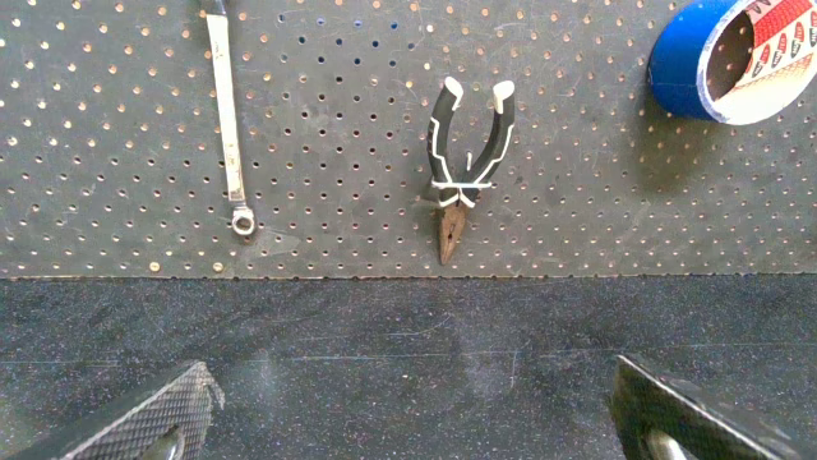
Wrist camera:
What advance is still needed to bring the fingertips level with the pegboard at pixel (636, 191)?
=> I'd say 0.291 metres.
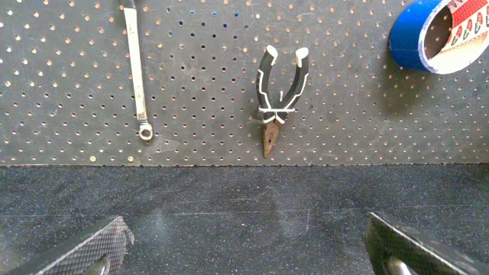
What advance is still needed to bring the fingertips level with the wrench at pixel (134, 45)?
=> I'd say 0.225 metres.
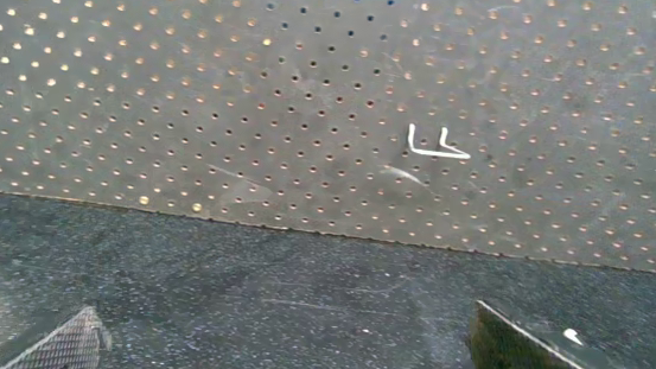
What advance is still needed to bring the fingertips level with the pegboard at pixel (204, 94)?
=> I'd say 0.252 metres.
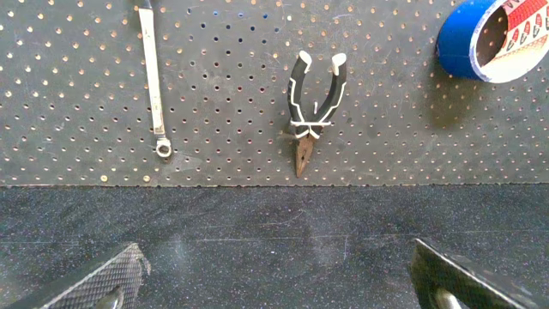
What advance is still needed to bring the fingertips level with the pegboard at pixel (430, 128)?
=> I'd say 0.291 metres.
